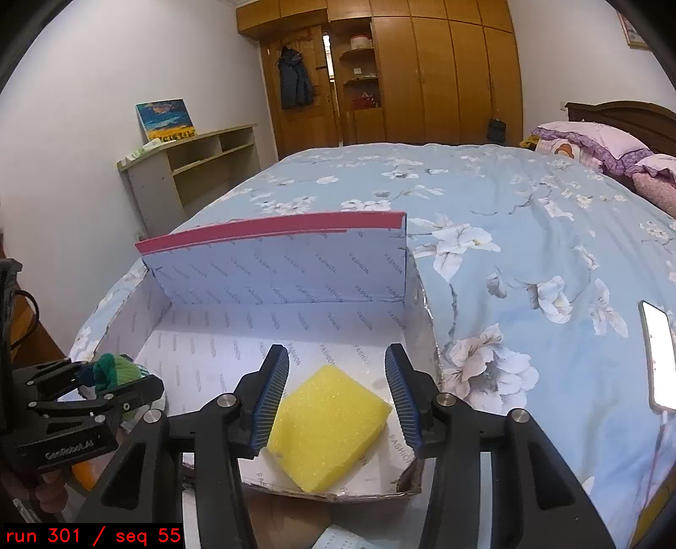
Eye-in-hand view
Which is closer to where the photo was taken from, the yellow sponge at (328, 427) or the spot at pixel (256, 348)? The yellow sponge at (328, 427)
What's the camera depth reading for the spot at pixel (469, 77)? Approx. 181.2 cm
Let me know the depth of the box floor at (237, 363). Approx. 19.7 cm
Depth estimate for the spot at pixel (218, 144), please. Approx. 142.7 cm
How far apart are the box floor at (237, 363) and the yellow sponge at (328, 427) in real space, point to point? Approx. 10.3 cm
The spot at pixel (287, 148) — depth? Approx. 309.9 cm
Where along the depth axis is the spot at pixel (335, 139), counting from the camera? Approx. 288.4 cm
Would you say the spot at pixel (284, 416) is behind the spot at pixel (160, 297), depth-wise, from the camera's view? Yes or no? No
